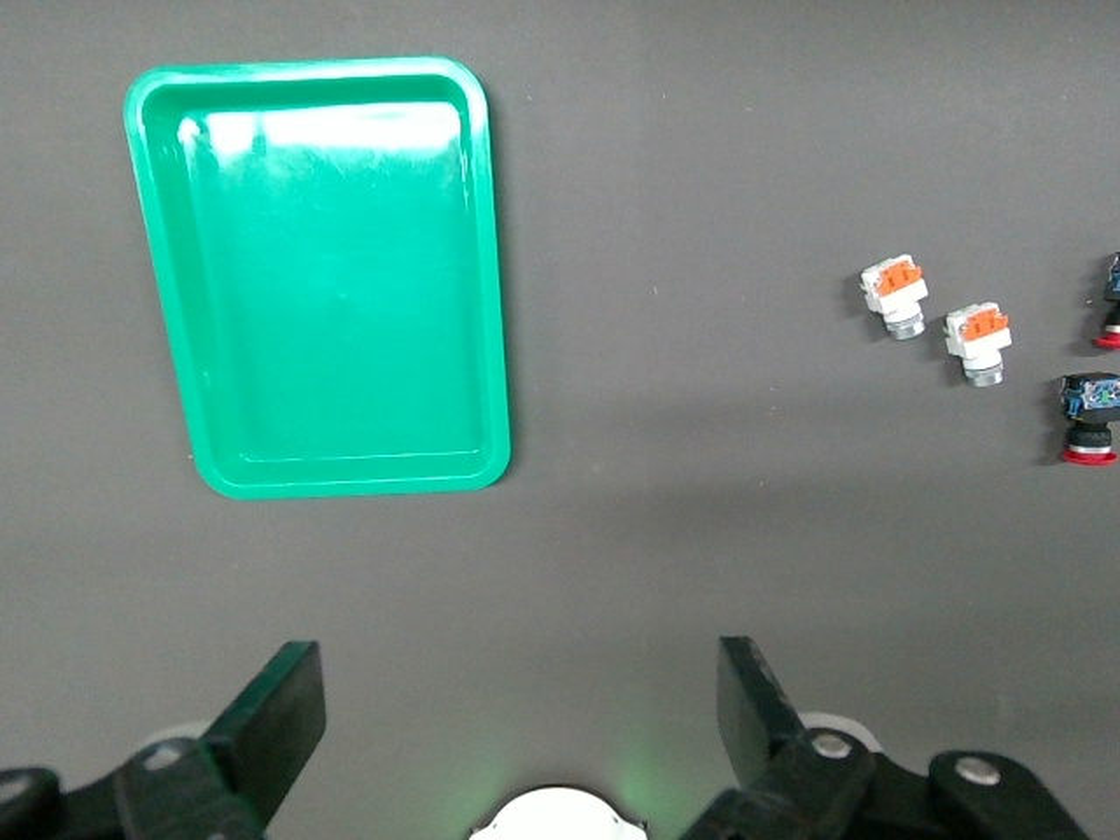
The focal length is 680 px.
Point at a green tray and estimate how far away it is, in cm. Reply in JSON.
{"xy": [315, 282], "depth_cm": 54.6}
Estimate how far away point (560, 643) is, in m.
0.65
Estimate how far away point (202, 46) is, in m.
0.50
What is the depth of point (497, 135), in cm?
51.7
